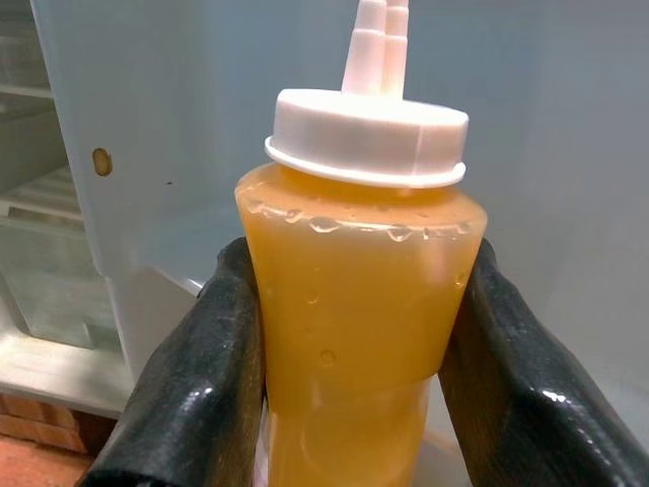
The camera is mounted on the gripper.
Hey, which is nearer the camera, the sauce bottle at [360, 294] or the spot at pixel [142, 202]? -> Closer: the sauce bottle at [360, 294]
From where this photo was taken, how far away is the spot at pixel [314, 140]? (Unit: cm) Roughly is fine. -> 6 centimeters, roughly.
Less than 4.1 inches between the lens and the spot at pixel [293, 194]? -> Yes
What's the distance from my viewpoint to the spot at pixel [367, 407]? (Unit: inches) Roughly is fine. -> Roughly 3 inches.
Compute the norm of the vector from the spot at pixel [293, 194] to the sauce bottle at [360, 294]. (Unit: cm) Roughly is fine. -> Somewhere around 2 centimeters.
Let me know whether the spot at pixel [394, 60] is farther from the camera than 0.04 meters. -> Yes
